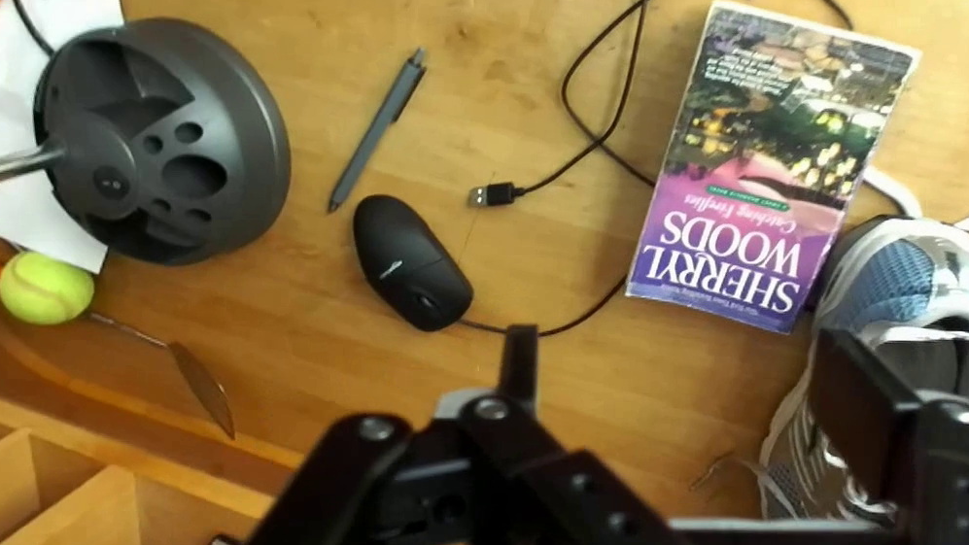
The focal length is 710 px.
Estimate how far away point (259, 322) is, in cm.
58.6
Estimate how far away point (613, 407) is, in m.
0.523
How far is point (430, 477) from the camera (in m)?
0.113
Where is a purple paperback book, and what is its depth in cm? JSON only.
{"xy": [761, 170], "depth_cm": 39.0}
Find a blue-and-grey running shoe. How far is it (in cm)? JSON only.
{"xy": [903, 270], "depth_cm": 35.8}
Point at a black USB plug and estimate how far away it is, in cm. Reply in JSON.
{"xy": [498, 194], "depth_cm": 47.2}
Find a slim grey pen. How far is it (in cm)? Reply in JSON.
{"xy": [376, 131], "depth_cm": 48.0}
